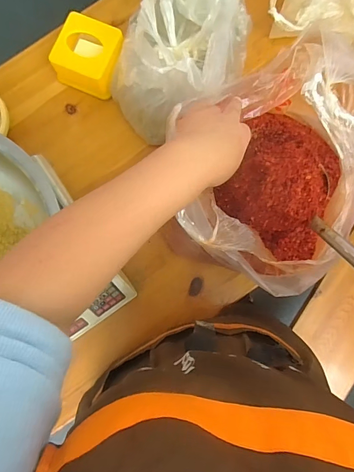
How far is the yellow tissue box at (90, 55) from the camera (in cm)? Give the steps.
Edge pixels: (54, 42), (115, 66)
Actual size: about 13.0 cm
Apparent size = sqrt((115 - 54)^2 + (66 - 42)^2) = 66 px
Focal length: about 350 px
Distance from the camera = focal length * actual size / apparent size = 350 * 13.0 / 66 = 68.9 cm
